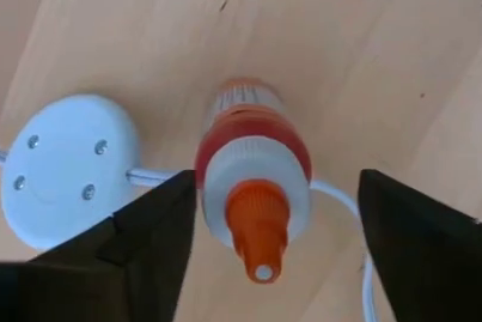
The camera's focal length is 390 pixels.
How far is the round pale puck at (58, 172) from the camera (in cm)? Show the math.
Real span: about 6.7 cm
Endpoints: (1, 206), (134, 127)
Span in the image = sqrt((134 - 1)^2 + (206 - 127)^2) = 155 px
Distance from the camera = focal length * real span / span in the image = 390 * 6.7 / 155 = 16.9 cm
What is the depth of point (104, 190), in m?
0.157
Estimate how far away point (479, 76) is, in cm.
18.7
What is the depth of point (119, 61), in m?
0.181
